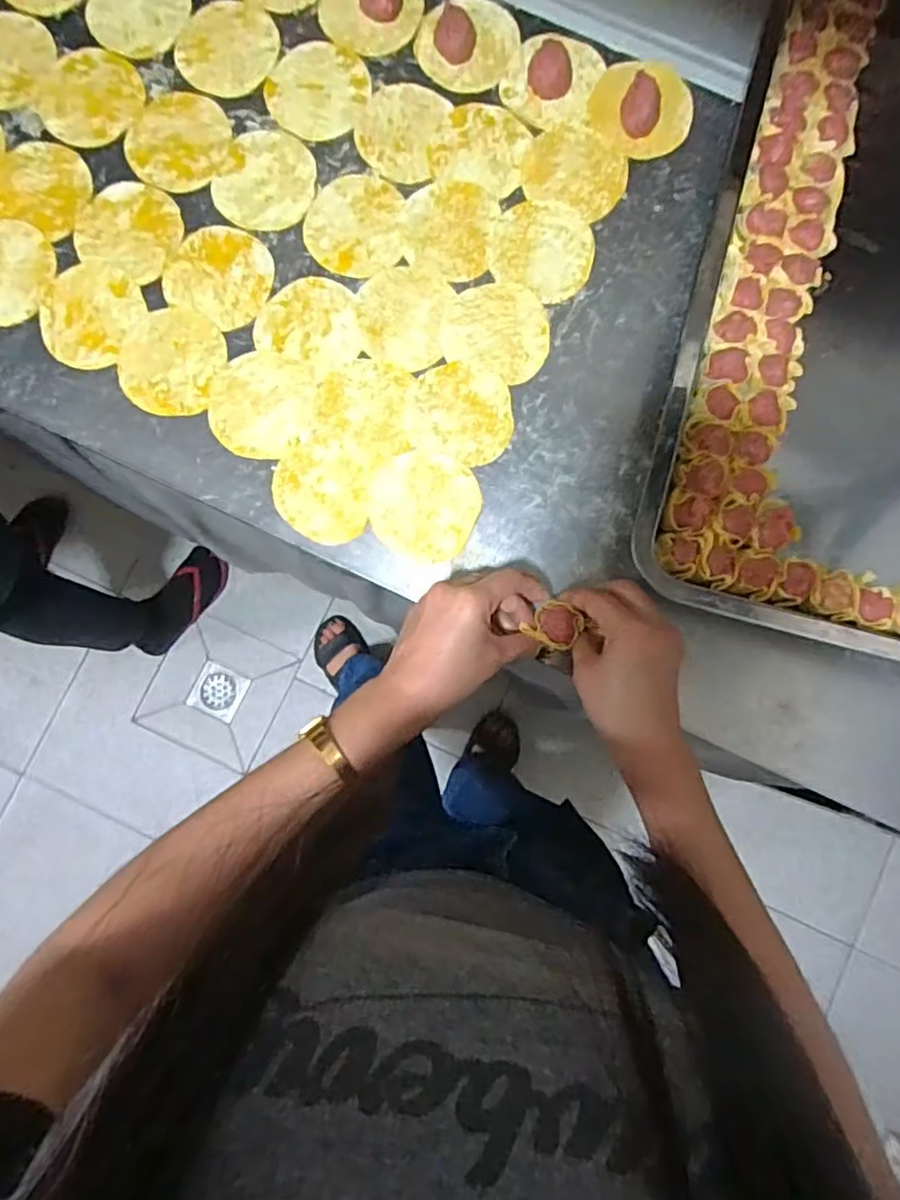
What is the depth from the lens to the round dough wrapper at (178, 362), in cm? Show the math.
Opposite edges: (117, 362), (227, 361)
True size across the view ≈ 8.6 cm
Size in the image = √((227 - 117)² + (362 - 361)²) = 110 px
Focal length ≈ 650 px
Distance from the camera = focal length · true size / size in the image = 650 · 8.6 / 110 = 50.8 cm
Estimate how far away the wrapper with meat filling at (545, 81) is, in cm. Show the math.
Opposite edges: (572, 39), (529, 126)
True size across the view ≈ 7.9 cm
Size in the image = √((572 - 529)² + (126 - 39)²) = 97 px
Distance from the camera = focal length · true size / size in the image = 650 · 7.9 / 97 = 52.9 cm
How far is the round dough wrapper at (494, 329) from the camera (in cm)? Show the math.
Opposite edges: (439, 335), (550, 335)
True size across the view ≈ 8.7 cm
Size in the image = 550 - 439 = 111 px
Distance from the camera = focal length · true size / size in the image = 650 · 8.7 / 111 = 50.9 cm
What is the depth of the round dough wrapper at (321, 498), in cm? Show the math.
Opposite edges: (320, 439), (320, 544)
True size across the view ≈ 8.1 cm
Size in the image = 544 - 439 = 105 px
Distance from the camera = focal length · true size / size in the image = 650 · 8.1 / 105 = 50.1 cm
